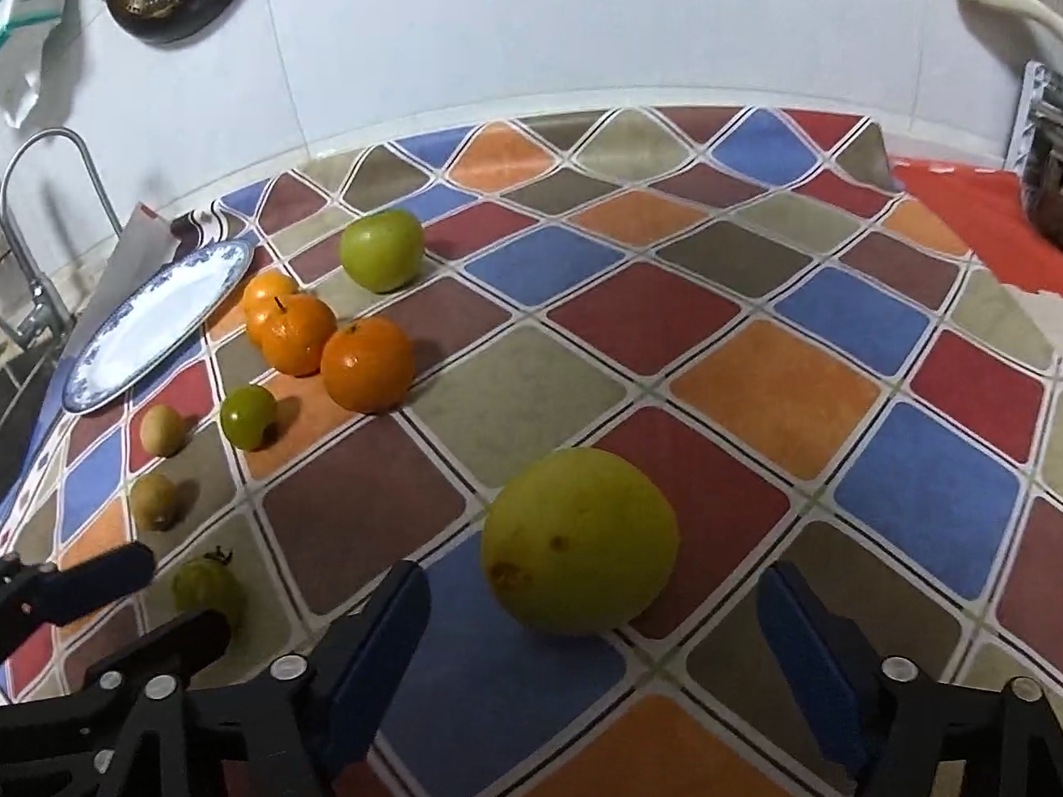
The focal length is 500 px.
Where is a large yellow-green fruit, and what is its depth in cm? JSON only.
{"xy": [579, 536], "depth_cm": 10.6}
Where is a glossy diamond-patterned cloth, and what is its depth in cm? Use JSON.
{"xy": [718, 298], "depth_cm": 23.3}
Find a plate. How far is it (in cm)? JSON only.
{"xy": [184, 291], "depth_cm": 31.7}
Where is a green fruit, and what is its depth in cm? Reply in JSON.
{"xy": [382, 248], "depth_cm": 23.6}
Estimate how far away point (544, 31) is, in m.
0.313
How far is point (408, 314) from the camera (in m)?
0.246
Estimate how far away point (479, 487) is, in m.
0.170
